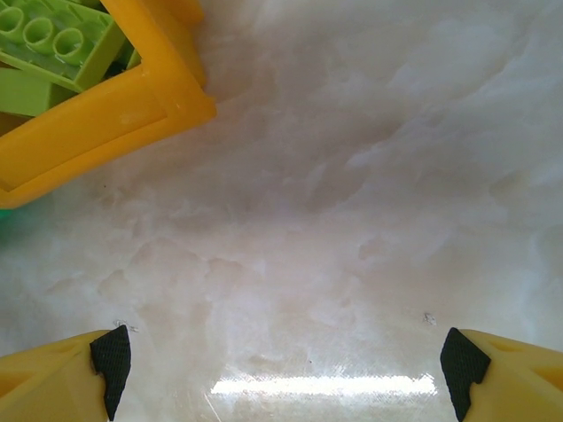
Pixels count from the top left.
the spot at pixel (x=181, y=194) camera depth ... 17 centimetres.
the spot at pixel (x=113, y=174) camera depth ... 18 centimetres.
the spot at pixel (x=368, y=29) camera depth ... 14 centimetres.
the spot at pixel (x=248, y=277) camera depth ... 16 centimetres.
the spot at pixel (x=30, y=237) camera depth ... 20 centimetres.
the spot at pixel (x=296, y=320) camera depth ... 16 centimetres.
